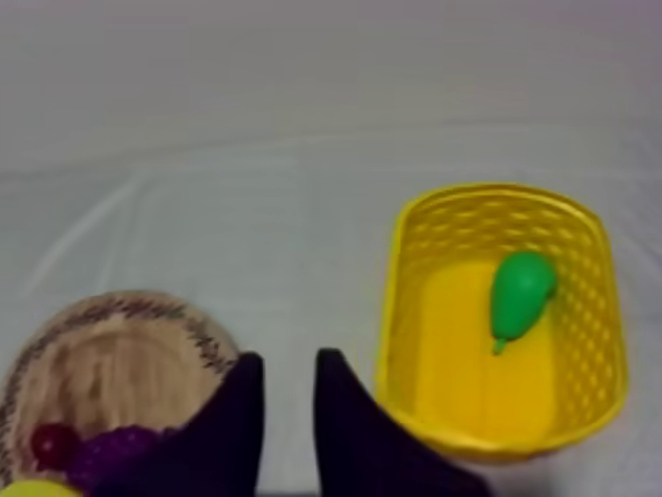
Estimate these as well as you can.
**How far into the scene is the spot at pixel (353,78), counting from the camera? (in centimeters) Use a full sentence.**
The scene depth at the spot at pixel (353,78) is 57.9 cm.

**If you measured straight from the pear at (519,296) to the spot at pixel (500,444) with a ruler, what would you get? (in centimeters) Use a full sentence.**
The vector from the pear at (519,296) to the spot at pixel (500,444) has a length of 14.7 cm.

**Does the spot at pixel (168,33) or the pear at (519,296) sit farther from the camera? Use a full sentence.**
Between the spot at pixel (168,33) and the pear at (519,296), the greater distance from the camera belongs to the spot at pixel (168,33).

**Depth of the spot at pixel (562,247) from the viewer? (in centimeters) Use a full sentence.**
The scene depth at the spot at pixel (562,247) is 43.2 cm.

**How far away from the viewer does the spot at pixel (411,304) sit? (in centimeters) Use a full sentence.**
From the look of it, the spot at pixel (411,304) is 46.5 cm from the camera.

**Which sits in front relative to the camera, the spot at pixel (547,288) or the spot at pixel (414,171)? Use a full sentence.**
Looking at the spot at pixel (547,288) and the spot at pixel (414,171), the camera sits closer to the spot at pixel (547,288).

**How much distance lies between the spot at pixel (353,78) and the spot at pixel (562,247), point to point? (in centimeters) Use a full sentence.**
The estimated distance from the spot at pixel (562,247) to the spot at pixel (353,78) is 30.6 cm.

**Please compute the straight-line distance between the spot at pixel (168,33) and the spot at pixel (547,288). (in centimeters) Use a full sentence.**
The Euclidean distance from the spot at pixel (168,33) to the spot at pixel (547,288) measures 47.9 cm.

